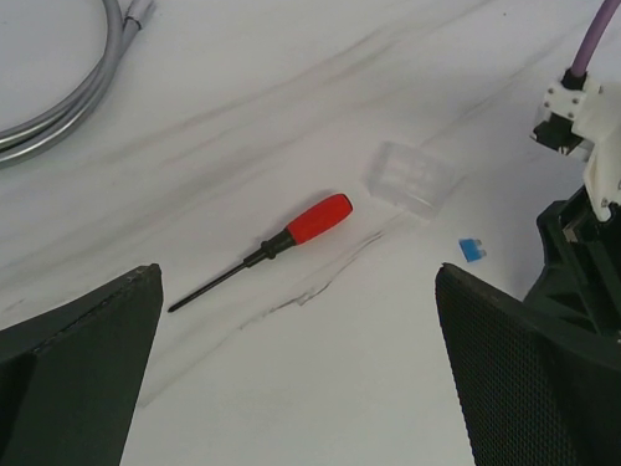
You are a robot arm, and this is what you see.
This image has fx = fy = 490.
- forward gripper travel left to the red-handled screwdriver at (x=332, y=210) (mm): 171
- forward gripper travel left to the blue fuse (mm): 158
- end effector lateral offset to the blue fuse (mm): right 156
- the red-handled screwdriver side relative to gripper (left/right): right
